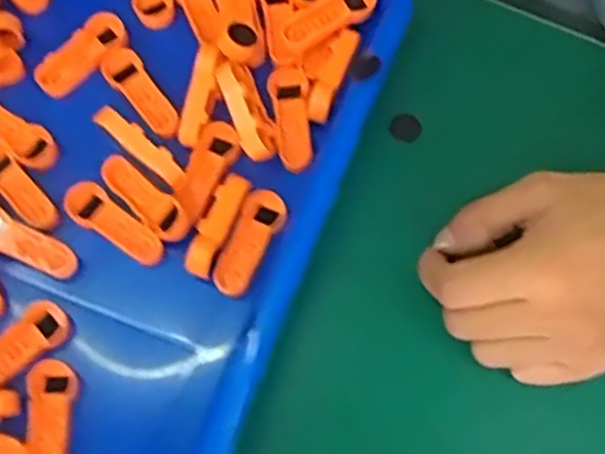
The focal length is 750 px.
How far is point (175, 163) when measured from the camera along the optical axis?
0.355m

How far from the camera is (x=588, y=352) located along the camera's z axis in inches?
12.30

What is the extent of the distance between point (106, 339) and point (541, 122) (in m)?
0.244

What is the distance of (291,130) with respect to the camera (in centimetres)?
35.9

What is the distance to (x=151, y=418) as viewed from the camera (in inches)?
12.67

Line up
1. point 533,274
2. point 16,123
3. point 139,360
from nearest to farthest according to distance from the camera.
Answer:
point 533,274, point 139,360, point 16,123

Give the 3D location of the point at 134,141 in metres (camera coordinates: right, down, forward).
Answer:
(-0.079, -0.040, 0.354)

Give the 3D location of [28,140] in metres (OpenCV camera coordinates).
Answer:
(-0.133, -0.042, 0.366)

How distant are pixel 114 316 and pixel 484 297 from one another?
6.34 inches

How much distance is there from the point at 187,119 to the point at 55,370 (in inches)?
5.12

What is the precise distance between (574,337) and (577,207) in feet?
0.174

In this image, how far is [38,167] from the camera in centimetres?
36.1

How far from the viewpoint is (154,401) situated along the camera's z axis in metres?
0.323

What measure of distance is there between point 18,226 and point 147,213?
0.197ft

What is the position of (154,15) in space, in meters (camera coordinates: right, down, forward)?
(-0.075, -0.106, 0.382)

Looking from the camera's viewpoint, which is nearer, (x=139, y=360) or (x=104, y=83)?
(x=139, y=360)

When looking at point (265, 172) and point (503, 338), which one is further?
point (265, 172)

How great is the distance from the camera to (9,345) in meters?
0.331

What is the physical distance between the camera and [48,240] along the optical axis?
350mm

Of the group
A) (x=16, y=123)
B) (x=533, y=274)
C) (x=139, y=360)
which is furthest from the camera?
(x=16, y=123)

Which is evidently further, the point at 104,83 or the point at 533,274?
the point at 104,83

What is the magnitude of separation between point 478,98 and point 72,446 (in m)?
0.263

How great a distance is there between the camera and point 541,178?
0.326 metres
